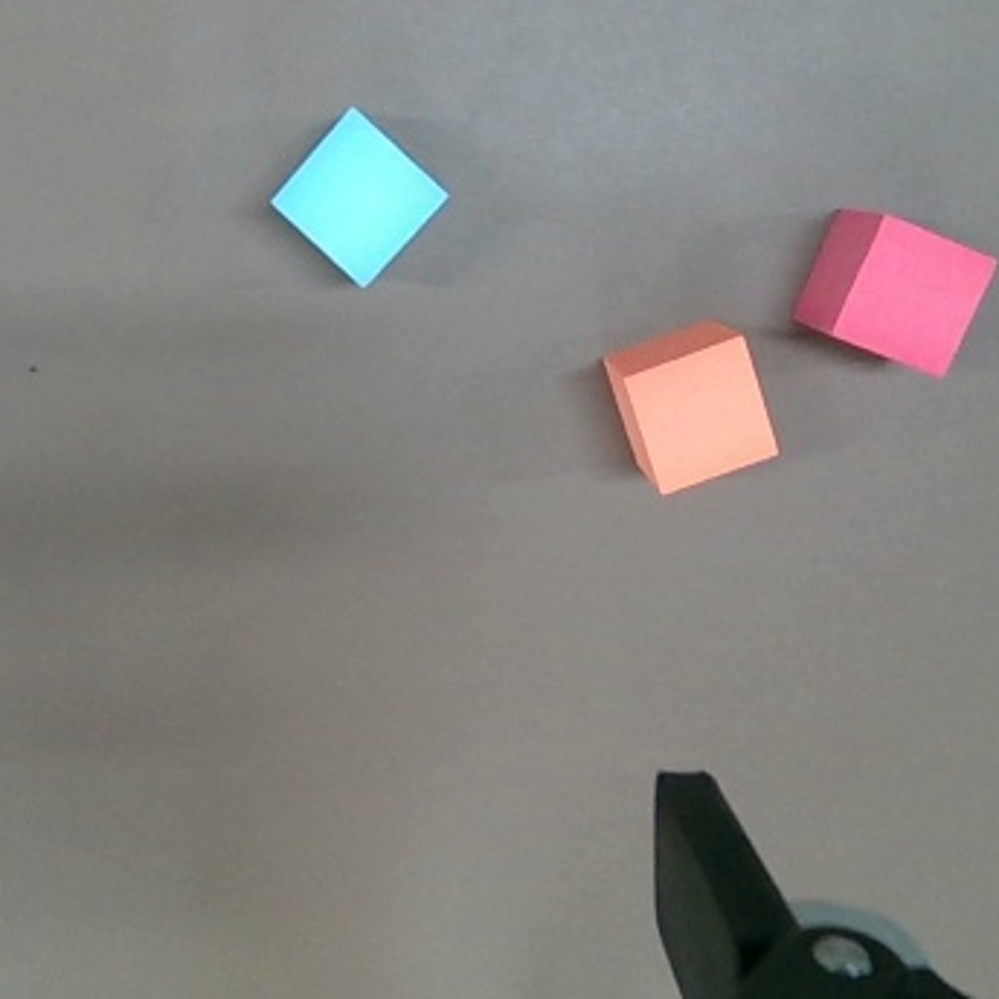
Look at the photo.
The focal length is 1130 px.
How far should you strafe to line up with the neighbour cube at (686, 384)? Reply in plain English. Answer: 151 millimeters to the right, more or less.
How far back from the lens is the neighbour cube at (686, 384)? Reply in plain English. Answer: Maybe 536 millimeters.
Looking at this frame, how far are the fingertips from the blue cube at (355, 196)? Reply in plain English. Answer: It's 388 millimeters.
